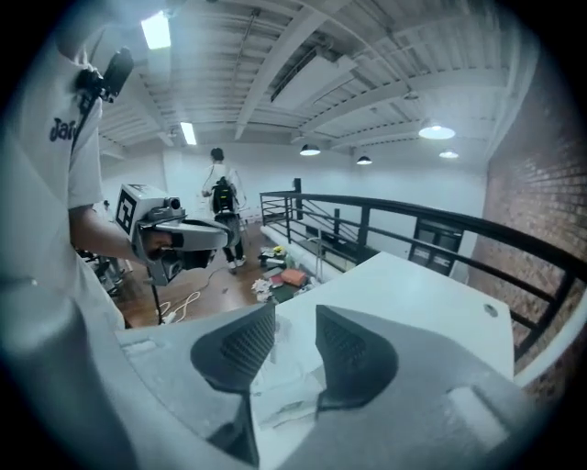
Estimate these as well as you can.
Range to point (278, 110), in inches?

107.7 inches

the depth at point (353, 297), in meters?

0.372 meters

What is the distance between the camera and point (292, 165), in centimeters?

478.0 centimeters

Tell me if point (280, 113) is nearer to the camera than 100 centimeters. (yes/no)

no

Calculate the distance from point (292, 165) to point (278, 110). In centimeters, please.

213.2 centimeters

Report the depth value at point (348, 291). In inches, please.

15.6 inches

